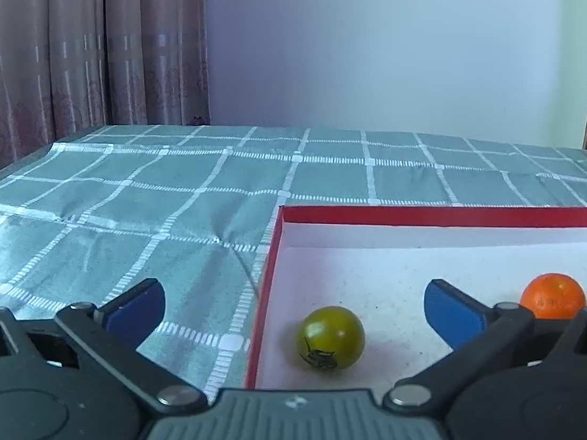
Question: Tell me which of the green tomato and the red tray sits nearer to the lens.
Answer: green tomato

Question: 80 millimeters: is the green tomato wider than that? (yes/no)
Answer: no

Question: Give the depth of the green checked tablecloth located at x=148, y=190 relative to the camera. (in mm) Just the number.
Answer: 404

